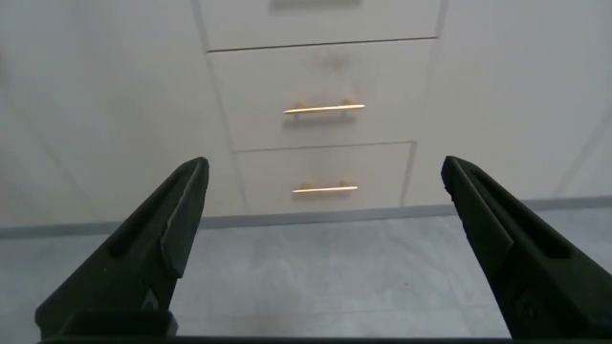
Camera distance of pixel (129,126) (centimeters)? 65
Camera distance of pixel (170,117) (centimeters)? 63
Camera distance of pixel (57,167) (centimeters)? 73
